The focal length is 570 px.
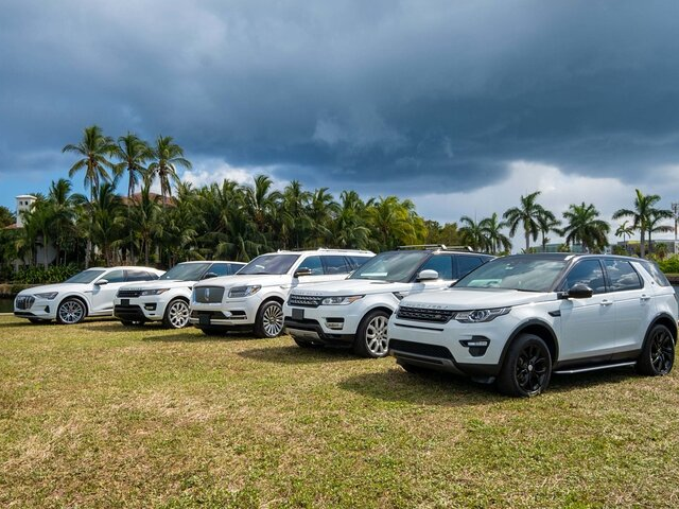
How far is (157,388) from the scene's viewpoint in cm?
648

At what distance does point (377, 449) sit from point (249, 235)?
4290 cm

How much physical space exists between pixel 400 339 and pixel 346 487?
116 inches

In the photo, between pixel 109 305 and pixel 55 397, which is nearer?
pixel 55 397

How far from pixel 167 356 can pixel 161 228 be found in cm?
3747

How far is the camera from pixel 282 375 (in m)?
7.22

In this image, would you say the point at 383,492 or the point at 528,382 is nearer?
the point at 383,492

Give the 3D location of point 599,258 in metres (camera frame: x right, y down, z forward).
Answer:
(3.32, 0.05, 7.42)

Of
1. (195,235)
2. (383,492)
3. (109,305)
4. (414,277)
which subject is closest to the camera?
(383,492)

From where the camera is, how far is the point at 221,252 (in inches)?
1719

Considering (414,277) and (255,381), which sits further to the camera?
(414,277)

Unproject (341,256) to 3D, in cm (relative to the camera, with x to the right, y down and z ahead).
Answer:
(3, 3, 1207)

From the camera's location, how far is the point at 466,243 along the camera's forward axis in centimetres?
7864

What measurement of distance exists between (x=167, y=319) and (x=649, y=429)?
10372 mm

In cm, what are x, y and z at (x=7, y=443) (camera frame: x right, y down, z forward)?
(-269, 154, 459)

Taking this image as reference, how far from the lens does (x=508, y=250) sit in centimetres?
7287

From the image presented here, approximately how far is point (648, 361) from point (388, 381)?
3.40 meters

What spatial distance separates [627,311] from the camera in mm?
7208

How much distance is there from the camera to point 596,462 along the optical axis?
4293 mm

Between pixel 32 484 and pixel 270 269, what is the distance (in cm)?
799

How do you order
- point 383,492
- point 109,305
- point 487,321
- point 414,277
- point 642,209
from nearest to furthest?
point 383,492
point 487,321
point 414,277
point 109,305
point 642,209

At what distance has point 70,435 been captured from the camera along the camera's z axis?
4802mm

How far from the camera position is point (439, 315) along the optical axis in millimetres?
6287
